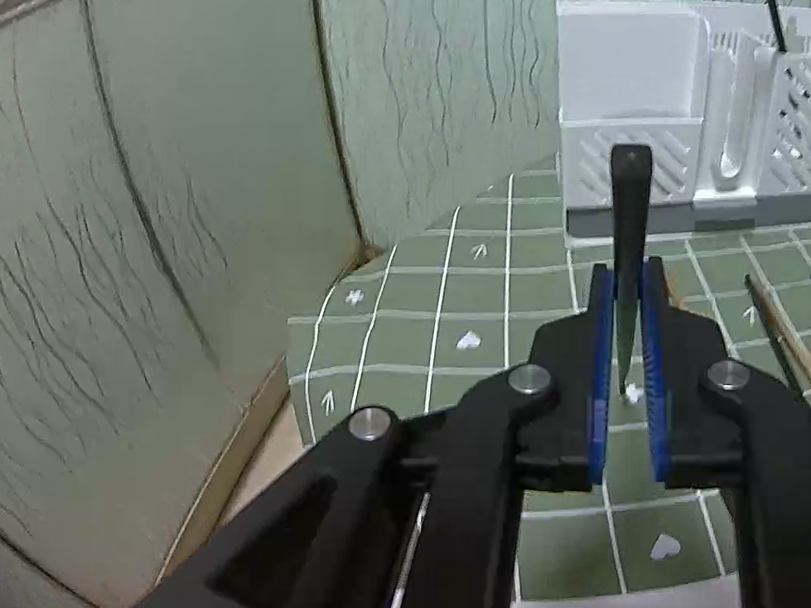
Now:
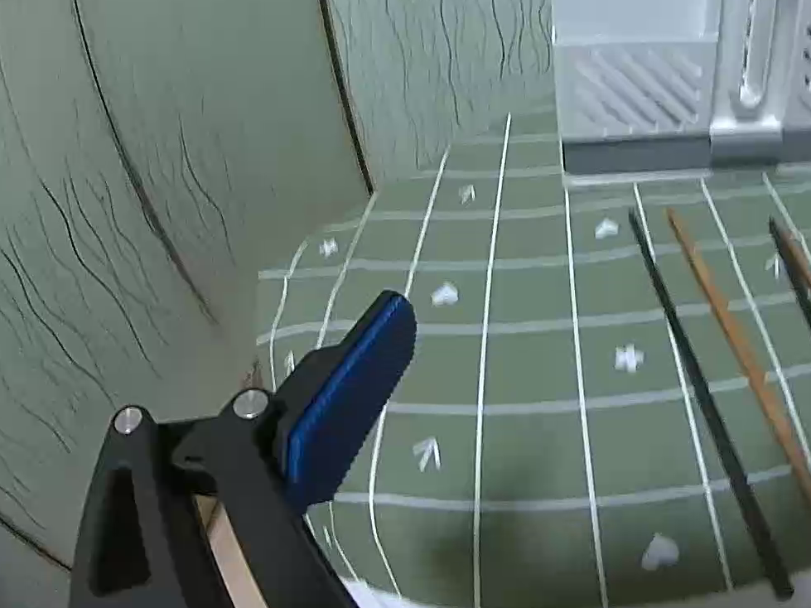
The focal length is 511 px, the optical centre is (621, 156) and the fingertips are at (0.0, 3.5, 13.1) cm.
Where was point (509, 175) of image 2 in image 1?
[516, 234]
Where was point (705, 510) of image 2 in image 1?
[700, 513]
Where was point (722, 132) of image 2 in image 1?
[704, 199]
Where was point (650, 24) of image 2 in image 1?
[643, 108]
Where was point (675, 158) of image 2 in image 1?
[663, 222]
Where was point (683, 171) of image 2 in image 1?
[670, 233]
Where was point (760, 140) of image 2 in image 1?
[737, 206]
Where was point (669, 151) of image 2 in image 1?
[658, 216]
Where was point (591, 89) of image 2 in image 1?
[592, 164]
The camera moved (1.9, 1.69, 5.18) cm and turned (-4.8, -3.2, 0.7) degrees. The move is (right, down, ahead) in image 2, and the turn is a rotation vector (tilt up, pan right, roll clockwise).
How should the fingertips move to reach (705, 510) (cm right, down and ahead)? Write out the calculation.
Match in image 1: (700, 513)
Lens distortion: too large to triangulate
Depth by eye ~ 17.4 cm
Right of the camera ~ 3.5 cm
Down from the camera ~ 14.8 cm
From the fingertips = (right, down, depth) - fingertips = (3.5, 14.8, 17.4) - (0.0, 3.5, 13.1) = (3.5, 11.3, 4.3) cm
Would the fingertips close on that exact spot? no
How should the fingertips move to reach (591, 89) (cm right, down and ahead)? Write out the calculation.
Match in image 1: (592, 164)
Lens distortion: small
Corrected for the turn = (592, 164) rotated by (4.8, 3.2, -0.7) degrees = (620, 121)
Shift in y = 121 - 89 = 32 px
Pixels from centre = 121 - 156 = -35 px
Depth = (focal length * move down - pixels from centre * move ahead) / shift = (511 * 1.69 - (-35) * 5.18) / 32 = (863.59 - (-181.3)) / 32 = 1044.89 / 32 = 32.7 cm
Right of the camera = (x - centre x) * depth / focal length = (591 - 621) * 32.7 / 511 = -1.9 cm
Down from the camera = (y - centre y) * depth / focal length = (89 - 156) * 32.7 / 511 = -4.3 cm
From the fingertips = (right, down, depth) - fingertips = (-1.9, -4.3, 32.7) - (0.0, 3.5, 13.1) = (-1.9, -7.8, 19.6) cm
Would the fingertips close on that exact spot? no
